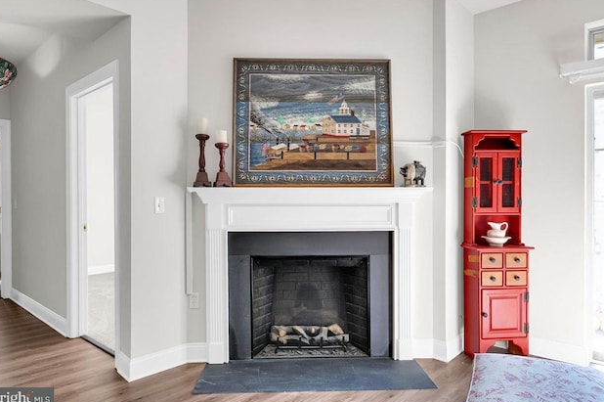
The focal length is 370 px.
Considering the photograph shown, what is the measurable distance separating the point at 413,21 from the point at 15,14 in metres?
2.77

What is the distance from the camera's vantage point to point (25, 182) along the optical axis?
4.07 metres

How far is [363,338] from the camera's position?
2.89 meters

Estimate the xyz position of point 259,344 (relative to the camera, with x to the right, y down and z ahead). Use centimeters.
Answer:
(-33, 110, 287)

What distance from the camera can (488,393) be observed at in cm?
149

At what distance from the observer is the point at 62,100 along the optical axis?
11.0ft

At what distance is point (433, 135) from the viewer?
9.49 ft

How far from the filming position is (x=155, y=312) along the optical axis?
2.62 meters

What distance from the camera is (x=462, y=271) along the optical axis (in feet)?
9.78

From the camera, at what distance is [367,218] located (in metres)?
2.79

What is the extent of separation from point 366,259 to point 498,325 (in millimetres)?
1074

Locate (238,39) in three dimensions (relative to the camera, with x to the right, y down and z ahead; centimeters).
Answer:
(-47, -121, 281)

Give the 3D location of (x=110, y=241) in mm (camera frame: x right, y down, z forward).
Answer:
(-2940, 617, 5733)

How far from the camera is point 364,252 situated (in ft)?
9.29

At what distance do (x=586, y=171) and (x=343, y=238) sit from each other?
187 cm

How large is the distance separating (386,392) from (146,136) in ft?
7.57

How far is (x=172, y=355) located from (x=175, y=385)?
293 millimetres

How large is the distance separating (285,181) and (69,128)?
1.98 metres
